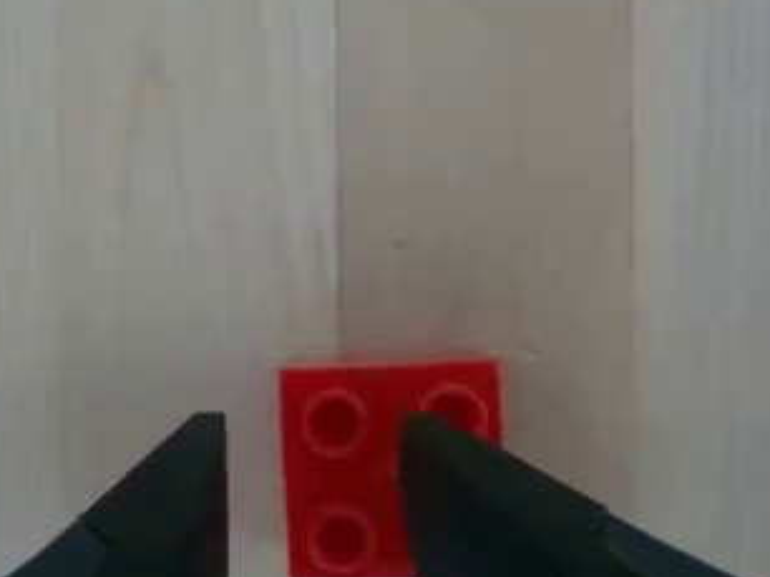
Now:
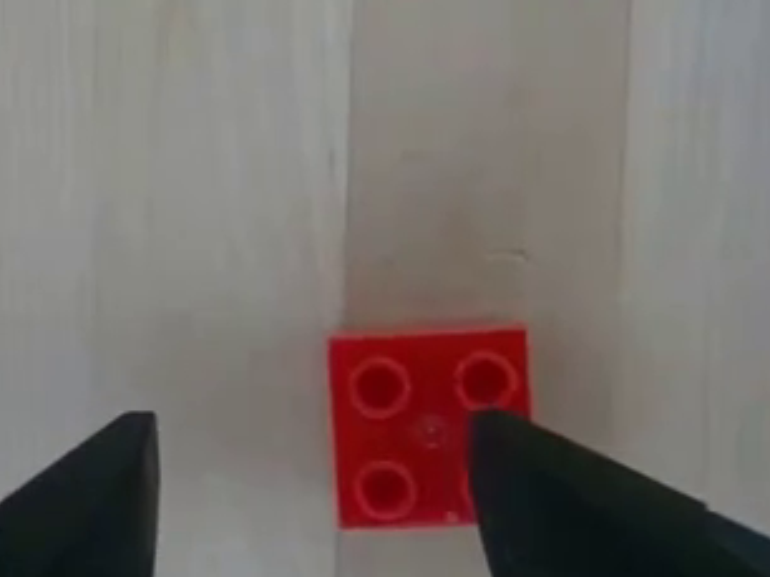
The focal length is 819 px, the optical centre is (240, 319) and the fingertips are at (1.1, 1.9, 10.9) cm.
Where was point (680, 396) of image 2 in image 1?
[696, 446]
